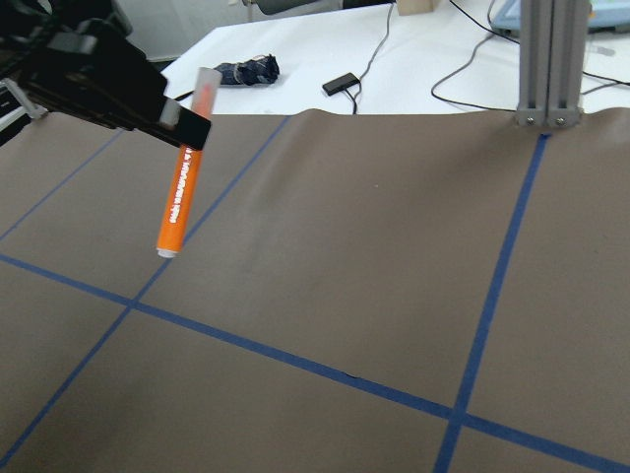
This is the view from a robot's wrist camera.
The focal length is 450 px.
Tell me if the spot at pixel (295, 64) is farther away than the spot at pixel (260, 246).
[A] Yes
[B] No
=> [A] Yes
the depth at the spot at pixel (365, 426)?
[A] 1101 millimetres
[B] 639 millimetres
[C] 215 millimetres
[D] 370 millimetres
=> [D] 370 millimetres
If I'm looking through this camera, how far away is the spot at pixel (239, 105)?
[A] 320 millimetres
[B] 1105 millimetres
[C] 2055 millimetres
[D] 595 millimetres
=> [B] 1105 millimetres
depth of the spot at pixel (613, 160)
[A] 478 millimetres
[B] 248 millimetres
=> [A] 478 millimetres
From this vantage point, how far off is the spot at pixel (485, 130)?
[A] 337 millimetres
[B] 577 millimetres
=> [B] 577 millimetres
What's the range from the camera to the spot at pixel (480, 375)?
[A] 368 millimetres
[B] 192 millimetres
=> [A] 368 millimetres
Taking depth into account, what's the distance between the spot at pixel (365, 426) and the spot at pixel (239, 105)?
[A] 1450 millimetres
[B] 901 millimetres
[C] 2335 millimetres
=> [B] 901 millimetres
